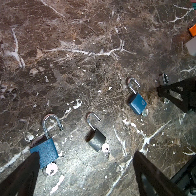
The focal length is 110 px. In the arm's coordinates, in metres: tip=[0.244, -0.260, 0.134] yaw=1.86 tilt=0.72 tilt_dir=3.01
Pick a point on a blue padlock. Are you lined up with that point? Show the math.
Blue padlock: at (44, 151)
Going straight down, the gripper lands at: (62, 135)
Gap right in the image ≈ -0.030 m
Gap up in the image ≈ -0.020 m
Image right, in the arm's axes = (cos(yaw), sin(yaw)) = (cos(1.86), sin(1.86)) = (-0.285, 0.958)
Image up, in the arm's axes = (-sin(yaw), cos(yaw)) = (-0.958, -0.285)
Move = gap right * image right + gap up * image up = -0.030 * (-0.285, 0.958) + (-0.020) * (-0.958, -0.285) = (0.028, -0.023) m
New position = tip + move = (0.244, -0.260) + (0.028, -0.023) = (0.272, -0.283) m
Distance to move = sqrt(0.028^2 + (-0.023)^2) = 0.036 m
Lined up (within 0.02 m)? 0.036 >= 0.02, so no
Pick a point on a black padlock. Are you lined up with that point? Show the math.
Black padlock: at (97, 141)
Going straight down, the gripper lands at: (62, 135)
Gap right in the image ≈ 0.065 m
Gap up in the image ≈ -0.013 m
Image right, in the arm's axes = (cos(yaw), sin(yaw)) = (cos(1.86), sin(1.86)) = (-0.285, 0.958)
Image up, in the arm's axes = (-sin(yaw), cos(yaw)) = (-0.958, -0.285)
Move = gap right * image right + gap up * image up = 0.065 * (-0.285, 0.958) + (-0.013) * (-0.958, -0.285) = (-0.006, 0.066) m
New position = tip + move = (0.244, -0.260) + (-0.006, 0.066) = (0.238, -0.194) m
Distance to move = sqrt((-0.006)^2 + 0.066^2) = 0.066 m
Lined up (within 0.02 m)? 0.066 >= 0.02, so no
